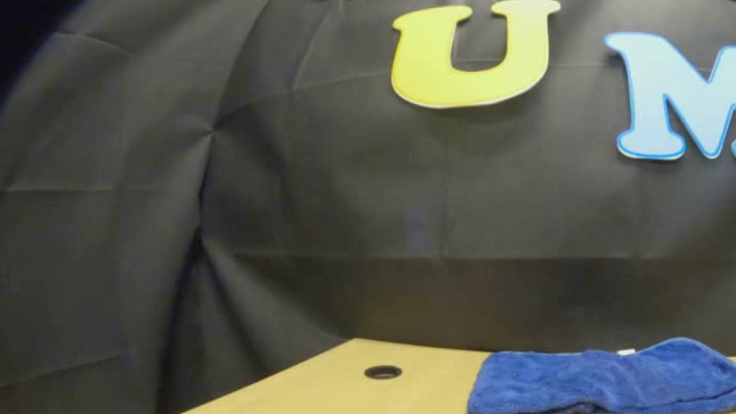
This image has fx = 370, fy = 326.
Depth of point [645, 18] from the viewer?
The camera is 524 mm from point [645, 18].
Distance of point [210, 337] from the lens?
It's roughly 812 mm from the lens.
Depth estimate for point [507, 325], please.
Depth: 546 mm.
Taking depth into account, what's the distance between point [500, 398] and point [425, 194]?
~406 mm
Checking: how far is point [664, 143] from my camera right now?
About 463 mm.
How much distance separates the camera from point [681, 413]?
That's 214 mm.
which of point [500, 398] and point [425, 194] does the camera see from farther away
It would be point [425, 194].
